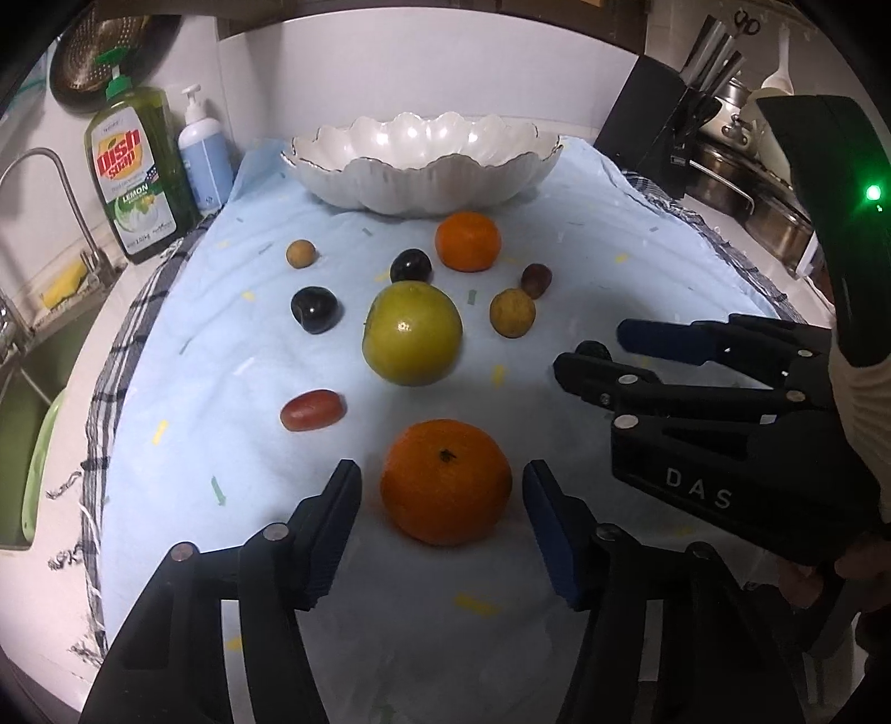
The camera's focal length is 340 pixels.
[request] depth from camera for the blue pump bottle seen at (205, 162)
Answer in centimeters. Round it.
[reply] 27 cm
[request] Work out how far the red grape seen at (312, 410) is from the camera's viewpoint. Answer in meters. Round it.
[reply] 0.15 m
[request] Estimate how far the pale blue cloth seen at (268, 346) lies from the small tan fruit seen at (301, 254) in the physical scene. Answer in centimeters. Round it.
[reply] 9 cm
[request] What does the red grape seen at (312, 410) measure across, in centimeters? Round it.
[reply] 2 cm
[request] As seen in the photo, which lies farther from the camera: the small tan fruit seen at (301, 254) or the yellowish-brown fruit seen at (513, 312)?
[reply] the small tan fruit
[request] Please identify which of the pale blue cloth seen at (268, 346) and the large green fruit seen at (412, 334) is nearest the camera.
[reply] the large green fruit
